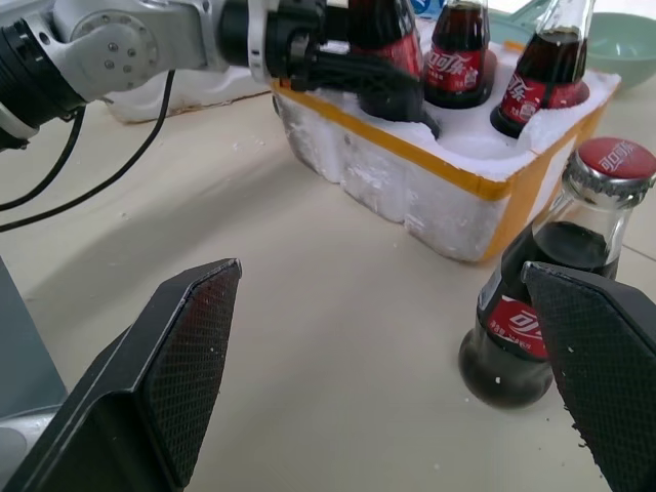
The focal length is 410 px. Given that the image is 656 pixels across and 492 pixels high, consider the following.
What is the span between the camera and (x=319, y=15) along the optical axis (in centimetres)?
27.8

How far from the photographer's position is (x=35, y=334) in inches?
12.88

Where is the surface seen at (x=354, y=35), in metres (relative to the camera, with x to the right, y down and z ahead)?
(0.023, -0.153, 0.296)

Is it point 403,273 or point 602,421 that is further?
point 403,273

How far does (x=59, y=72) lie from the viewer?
0.825 ft

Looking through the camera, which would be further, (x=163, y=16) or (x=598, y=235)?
(x=163, y=16)

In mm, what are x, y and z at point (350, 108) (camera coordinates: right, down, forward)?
(22, -107, 319)

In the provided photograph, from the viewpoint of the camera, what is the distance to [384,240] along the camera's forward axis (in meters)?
0.363

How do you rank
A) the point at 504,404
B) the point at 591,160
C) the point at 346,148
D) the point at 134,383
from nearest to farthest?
1. the point at 134,383
2. the point at 591,160
3. the point at 504,404
4. the point at 346,148

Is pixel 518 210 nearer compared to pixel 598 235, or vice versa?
pixel 598 235

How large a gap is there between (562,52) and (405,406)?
266 mm

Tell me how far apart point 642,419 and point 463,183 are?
21.6cm

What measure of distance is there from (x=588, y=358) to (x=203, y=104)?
54.3 cm

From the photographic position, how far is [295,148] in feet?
1.369

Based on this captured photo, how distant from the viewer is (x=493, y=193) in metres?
0.254

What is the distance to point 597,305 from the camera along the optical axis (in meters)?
0.074

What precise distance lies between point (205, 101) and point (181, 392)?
52.4 cm

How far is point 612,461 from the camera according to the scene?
0.069 meters

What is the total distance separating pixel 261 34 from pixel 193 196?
200 mm

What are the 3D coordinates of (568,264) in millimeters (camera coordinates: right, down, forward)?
(102, 9, 167)

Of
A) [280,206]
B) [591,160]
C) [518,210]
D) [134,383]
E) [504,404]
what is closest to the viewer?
[134,383]

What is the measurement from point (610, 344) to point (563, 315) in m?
0.016

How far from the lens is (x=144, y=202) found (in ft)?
1.381
